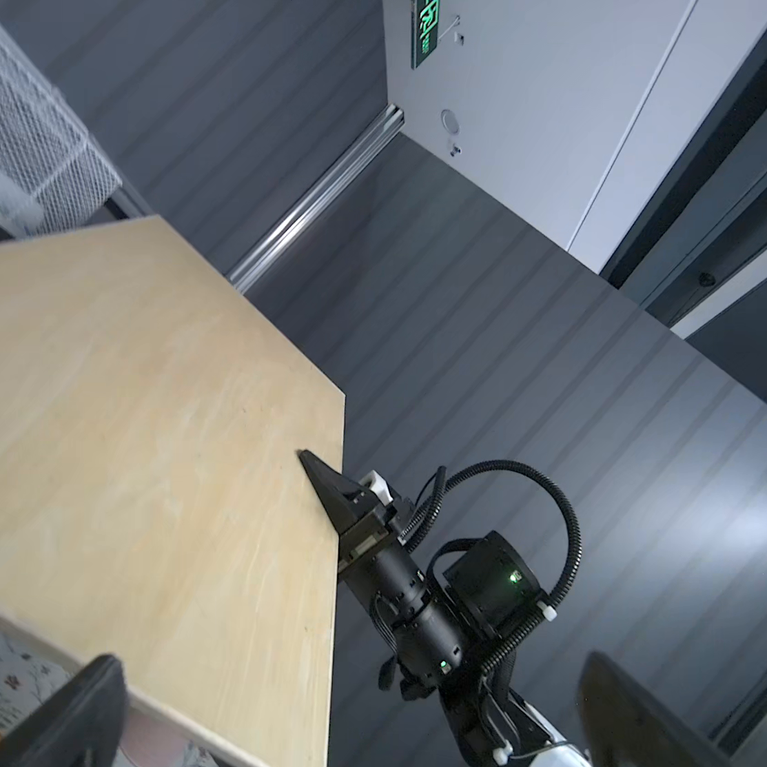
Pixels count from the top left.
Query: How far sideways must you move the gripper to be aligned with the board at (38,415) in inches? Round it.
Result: 6 in to the left
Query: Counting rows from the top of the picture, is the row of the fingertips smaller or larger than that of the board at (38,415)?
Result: larger
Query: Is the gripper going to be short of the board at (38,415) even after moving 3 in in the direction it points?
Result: yes
